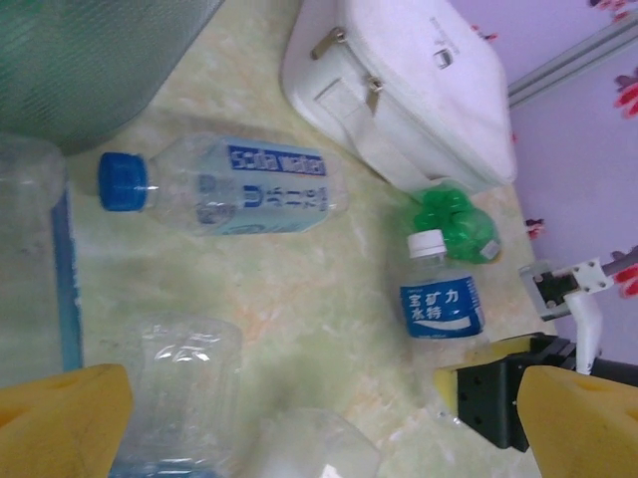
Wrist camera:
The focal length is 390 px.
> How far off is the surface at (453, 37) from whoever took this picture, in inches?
17
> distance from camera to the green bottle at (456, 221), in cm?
37
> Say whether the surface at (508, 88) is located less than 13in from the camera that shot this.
No
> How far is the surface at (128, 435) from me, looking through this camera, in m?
0.17
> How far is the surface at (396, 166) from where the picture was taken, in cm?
36
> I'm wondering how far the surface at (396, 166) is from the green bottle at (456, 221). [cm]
8
